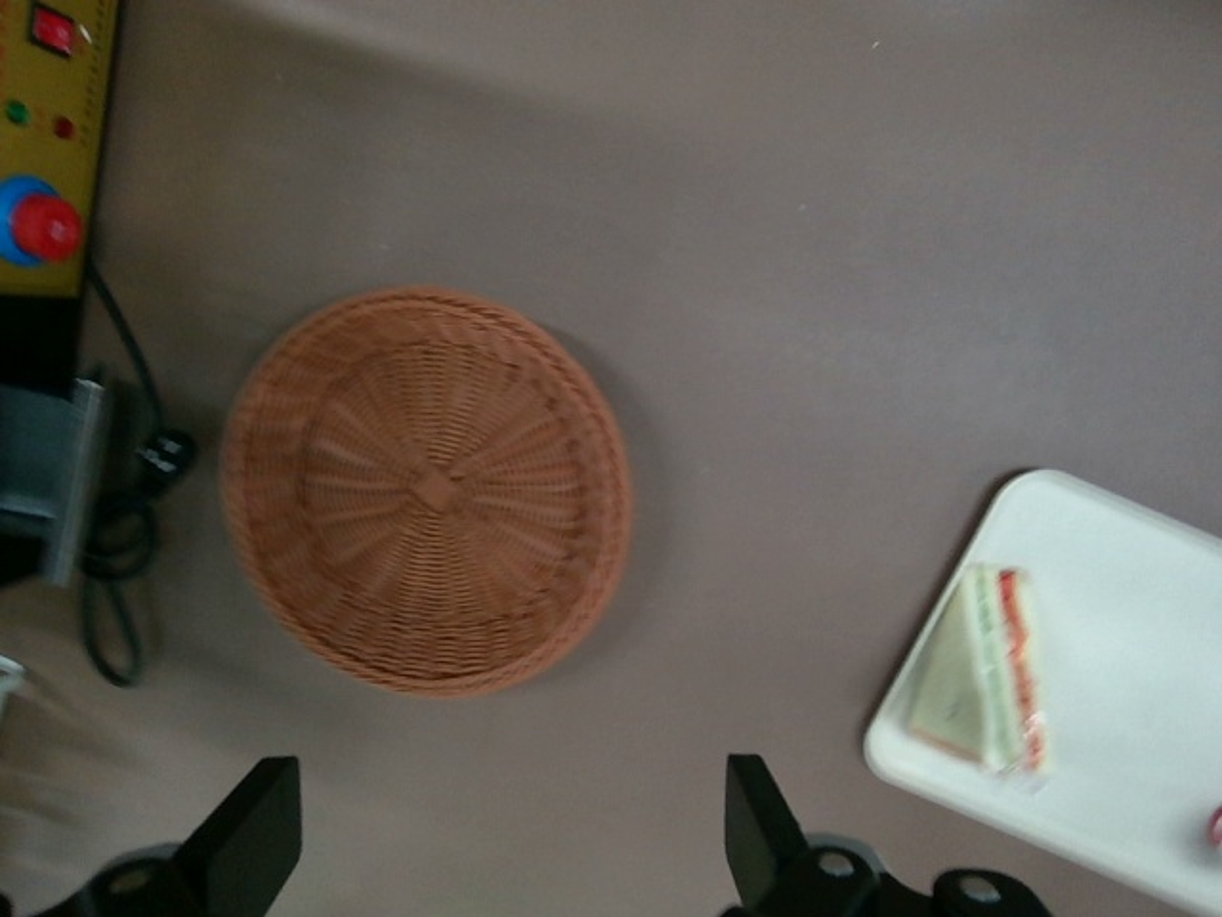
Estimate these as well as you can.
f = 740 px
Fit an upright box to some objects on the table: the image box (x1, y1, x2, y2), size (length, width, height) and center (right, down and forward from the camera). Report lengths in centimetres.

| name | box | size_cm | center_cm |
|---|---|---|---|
| round brown wicker basket | [223, 288, 632, 695] | [28.7, 28.2, 4.9] | [-12.9, 2.5, 54.6] |

